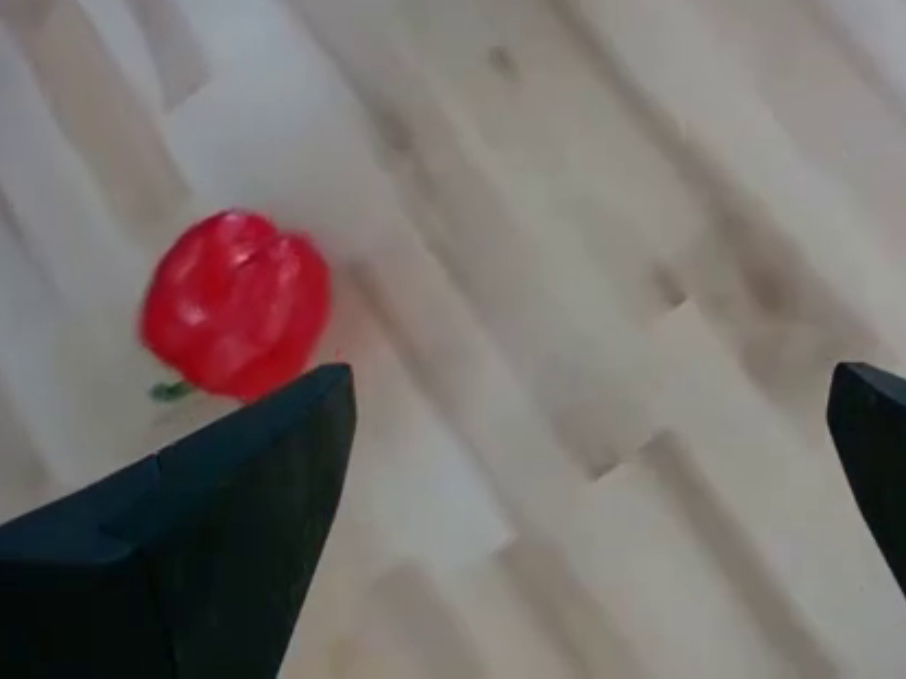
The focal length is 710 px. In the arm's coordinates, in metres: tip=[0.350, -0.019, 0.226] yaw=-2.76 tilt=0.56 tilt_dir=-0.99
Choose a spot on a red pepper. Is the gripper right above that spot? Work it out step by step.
Red pepper: at (232, 322)
Spot straight below the gripper: (625, 416)
Gap right in the picture ≈ -0.159 m
Gap up in the picture ≈ 0.037 m
Picture right, in the arm's axes = (cos(yaw), sin(yaw)) = (cos(-2.76), sin(-2.76)) = (-0.928, -0.372)
Picture up, in the arm's axes = (-sin(yaw), cos(yaw)) = (0.372, -0.928)
Move = gap right × picture right + gap up × picture up = -0.159 × (-0.928, -0.372) + 0.037 × (0.372, -0.928) = (0.161, 0.025) m
Target = tip + move = (0.350, -0.019) + (0.161, 0.025) = (0.511, 0.006) m
Distance to move = √(0.161² + 0.025²) = 0.163 m
Lined up (within 0.02 m)? 0.163 ≥ 0.02, so no
